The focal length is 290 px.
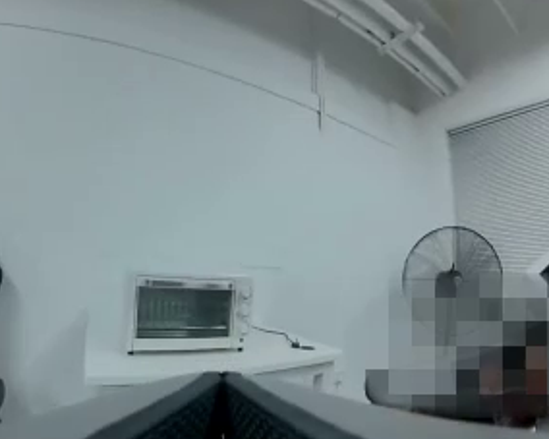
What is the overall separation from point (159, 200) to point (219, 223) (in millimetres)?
326

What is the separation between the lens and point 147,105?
1.296 meters

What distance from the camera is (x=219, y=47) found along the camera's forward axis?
159.9 centimetres

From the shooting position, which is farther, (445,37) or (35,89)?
(445,37)

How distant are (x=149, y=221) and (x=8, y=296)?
27.48 inches

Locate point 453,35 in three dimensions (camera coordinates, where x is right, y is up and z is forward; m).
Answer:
(1.854, 1.814, 2.540)

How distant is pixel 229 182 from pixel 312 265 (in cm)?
71.7

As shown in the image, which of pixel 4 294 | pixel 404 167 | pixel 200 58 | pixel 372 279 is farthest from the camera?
pixel 404 167

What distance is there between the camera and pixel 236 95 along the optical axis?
5.304ft

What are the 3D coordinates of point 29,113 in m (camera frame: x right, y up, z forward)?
(-1.046, 0.490, 0.960)

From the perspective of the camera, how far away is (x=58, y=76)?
1.045 m

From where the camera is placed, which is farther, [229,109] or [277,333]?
[229,109]

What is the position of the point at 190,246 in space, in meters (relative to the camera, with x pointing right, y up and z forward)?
(-0.398, -0.130, 1.342)

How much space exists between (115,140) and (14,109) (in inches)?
19.18

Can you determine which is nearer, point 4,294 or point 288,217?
point 4,294

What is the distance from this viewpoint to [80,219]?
105.6cm

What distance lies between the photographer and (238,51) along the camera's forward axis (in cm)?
168.0

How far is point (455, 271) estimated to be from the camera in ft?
6.604

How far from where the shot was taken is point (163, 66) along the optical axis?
1371 millimetres

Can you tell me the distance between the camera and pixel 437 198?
2626 mm

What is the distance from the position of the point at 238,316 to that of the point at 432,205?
2377 mm

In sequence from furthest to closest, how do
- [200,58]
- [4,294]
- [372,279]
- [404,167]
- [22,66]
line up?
[404,167], [372,279], [200,58], [22,66], [4,294]

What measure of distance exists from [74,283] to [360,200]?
1865mm
